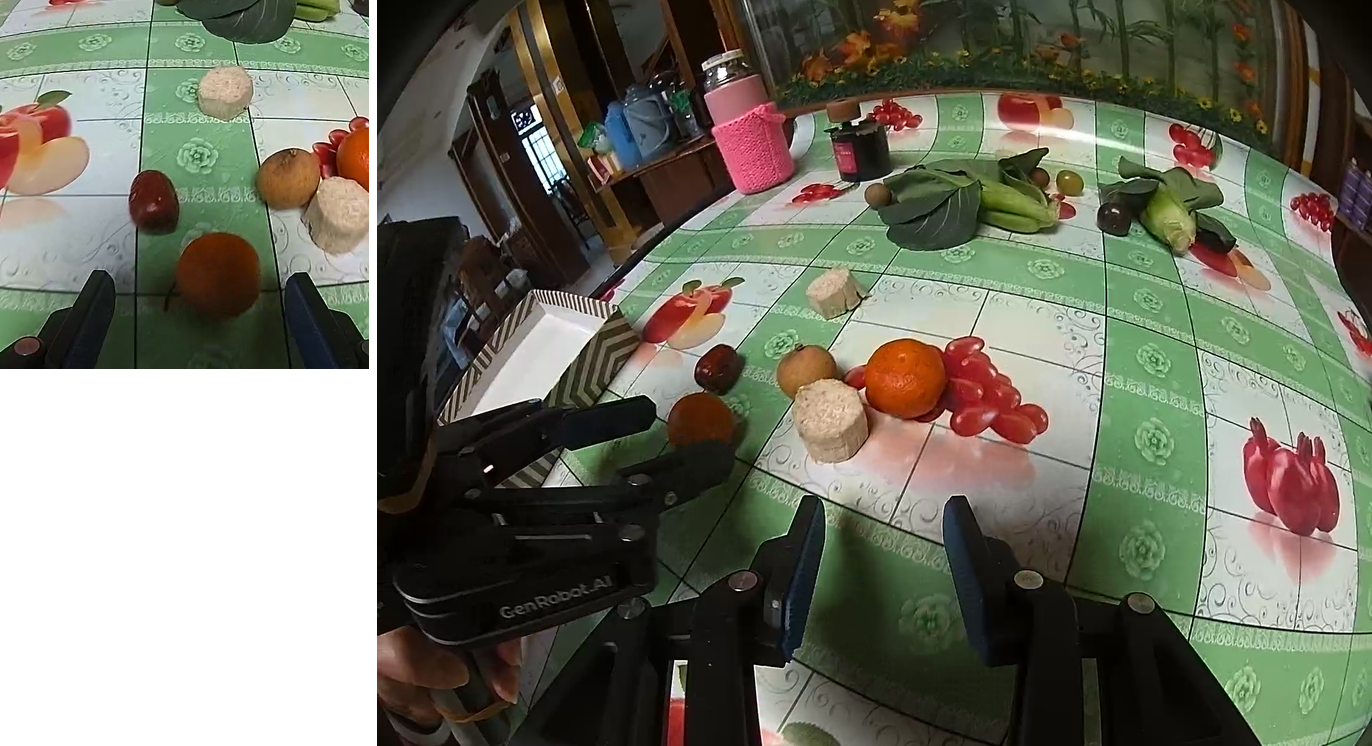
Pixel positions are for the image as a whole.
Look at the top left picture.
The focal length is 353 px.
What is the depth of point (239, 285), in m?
0.115
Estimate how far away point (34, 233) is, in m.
0.147
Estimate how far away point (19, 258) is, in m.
0.140
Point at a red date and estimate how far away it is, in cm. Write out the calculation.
Position in the image: (152, 201)
Edges: (153, 169), (153, 234)
Span in the image = 234 - 169 = 65 px
True span: about 2.7 cm
Distance from the camera = focal length * true span / span in the image = 353 * 2.7 / 65 = 14.7 cm
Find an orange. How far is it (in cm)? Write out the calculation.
Position in the image: (218, 274)
Edges: (217, 232), (217, 319)
Span in the image = 319 - 232 = 87 px
True span: about 3.1 cm
Distance from the camera = focal length * true span / span in the image = 353 * 3.1 / 87 = 12.6 cm
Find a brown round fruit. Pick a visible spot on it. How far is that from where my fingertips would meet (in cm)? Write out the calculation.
Where the fingertips would meet: pixel (198, 287), depth: about 13.1 cm
Brown round fruit: pixel (286, 177), depth: about 14.3 cm
Ahead = object depth - fingertip depth = 14.3 - 13.1 = 1.2 cm
Right of the fingertips: about 3.7 cm
Down from the fingertips: about -4.3 cm
Straight-line distance = sqrt(ahead^2 + right^2 + down^2) = sqrt(1.2^2 + 3.7^2 + (-4.3)^2) = 5.8 cm
